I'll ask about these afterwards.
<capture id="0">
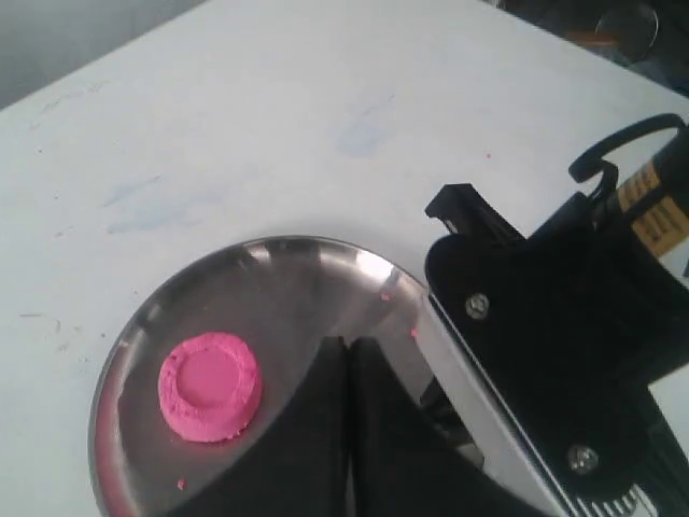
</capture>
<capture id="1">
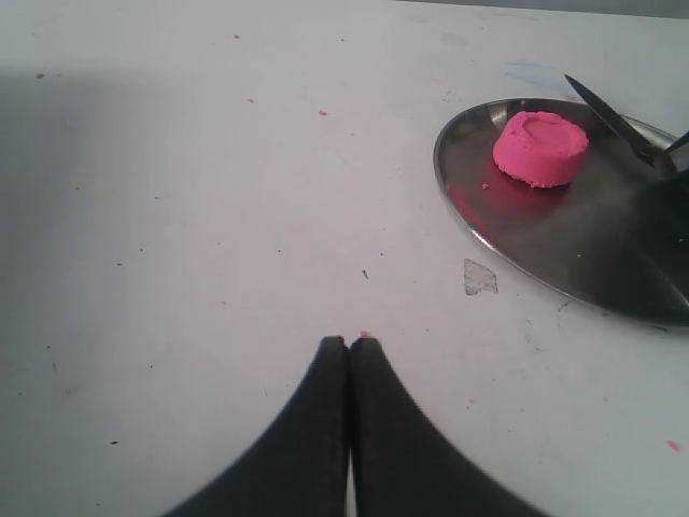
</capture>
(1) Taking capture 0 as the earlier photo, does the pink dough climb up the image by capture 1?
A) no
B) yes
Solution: B
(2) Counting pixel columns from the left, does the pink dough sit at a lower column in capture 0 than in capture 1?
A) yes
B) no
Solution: A
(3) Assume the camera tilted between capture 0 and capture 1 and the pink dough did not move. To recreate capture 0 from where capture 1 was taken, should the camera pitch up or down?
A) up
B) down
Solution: A
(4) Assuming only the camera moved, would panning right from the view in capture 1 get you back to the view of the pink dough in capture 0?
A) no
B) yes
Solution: B
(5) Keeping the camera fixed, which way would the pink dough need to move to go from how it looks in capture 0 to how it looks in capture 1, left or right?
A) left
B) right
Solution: B
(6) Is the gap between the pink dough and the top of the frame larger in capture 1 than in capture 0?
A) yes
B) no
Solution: B
